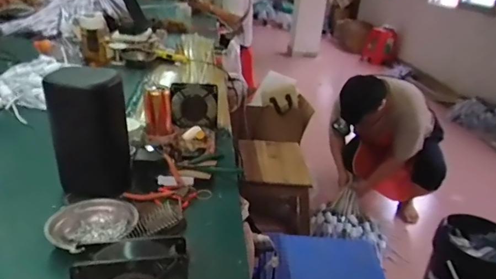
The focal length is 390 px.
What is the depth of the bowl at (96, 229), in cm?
62.5
